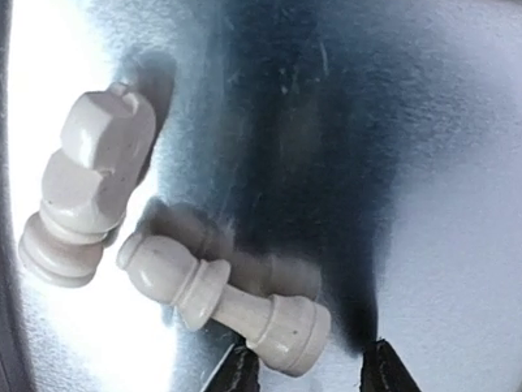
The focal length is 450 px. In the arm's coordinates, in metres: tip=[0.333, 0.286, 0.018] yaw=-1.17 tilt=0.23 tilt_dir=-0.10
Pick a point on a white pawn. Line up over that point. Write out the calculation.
White pawn: pixel (287, 330)
Spot straight below the gripper: (308, 352)
Error right in the picture ≈ -0.006 m
Error up in the picture ≈ 0.018 m
Picture right, in the arm's axes = (cos(yaw), sin(yaw)) = (cos(-1.17), sin(-1.17)) = (0.390, -0.921)
Picture up, in the arm's axes = (-sin(yaw), cos(yaw)) = (0.921, 0.390)
Move = error right * picture right + error up * picture up = -0.006 * (0.390, -0.921) + 0.018 * (0.921, 0.390) = (0.014, 0.013) m
Goal = tip + move = (0.333, 0.286) + (0.014, 0.013) = (0.347, 0.299) m
Distance to move = sqrt(0.014^2 + 0.013^2) = 0.019 m
Already lined up (within 0.02 m)? 0.019 < 0.02, so yes
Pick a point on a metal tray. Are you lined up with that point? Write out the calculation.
Metal tray: pixel (431, 115)
Spot straight below the gripper: (308, 352)
Error right in the picture ≈ 0.024 m
Error up in the picture ≈ 0.056 m
Picture right, in the arm's axes = (cos(yaw), sin(yaw)) = (cos(-1.17), sin(-1.17)) = (0.390, -0.921)
Picture up, in the arm's axes = (-sin(yaw), cos(yaw)) = (0.921, 0.390)
Move = error right * picture right + error up * picture up = 0.024 * (0.390, -0.921) + 0.056 * (0.921, 0.390) = (0.061, 0.000) m
Goal = tip + move = (0.333, 0.286) + (0.061, 0.000) = (0.394, 0.286) m
Distance to move = sqrt(0.061^2 + 0.000^2) = 0.061 m
Lined up (within 0.02 m)? 0.061 >= 0.02, so no
